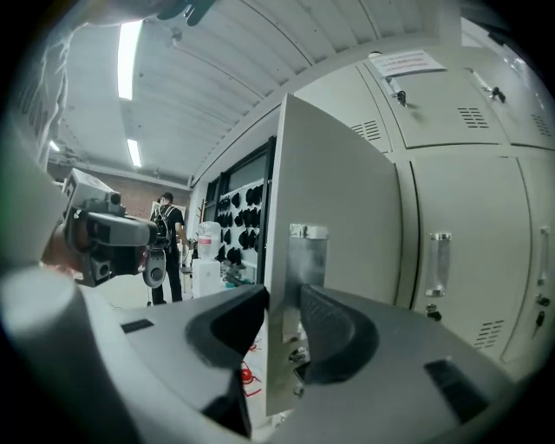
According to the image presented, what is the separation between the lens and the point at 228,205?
241.9 cm

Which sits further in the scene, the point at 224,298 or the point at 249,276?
the point at 249,276

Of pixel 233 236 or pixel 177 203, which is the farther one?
pixel 177 203

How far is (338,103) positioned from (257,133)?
1.648 meters

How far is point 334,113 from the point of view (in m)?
0.315

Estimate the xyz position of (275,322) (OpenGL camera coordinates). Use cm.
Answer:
(-0.5, -8.7, -9.5)

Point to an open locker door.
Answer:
[339,191]

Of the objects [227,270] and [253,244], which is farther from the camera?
[227,270]

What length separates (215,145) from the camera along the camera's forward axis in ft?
7.376

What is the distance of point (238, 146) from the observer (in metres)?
1.919

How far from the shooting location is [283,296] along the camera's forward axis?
98 millimetres

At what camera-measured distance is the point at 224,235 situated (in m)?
2.405

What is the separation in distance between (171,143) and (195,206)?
174.8 centimetres

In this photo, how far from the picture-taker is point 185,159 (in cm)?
264.3

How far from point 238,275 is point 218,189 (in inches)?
76.51

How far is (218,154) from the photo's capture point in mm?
2288

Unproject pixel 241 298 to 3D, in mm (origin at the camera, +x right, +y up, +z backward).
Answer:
(-25, -50, -74)

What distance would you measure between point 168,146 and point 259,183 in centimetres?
239.7
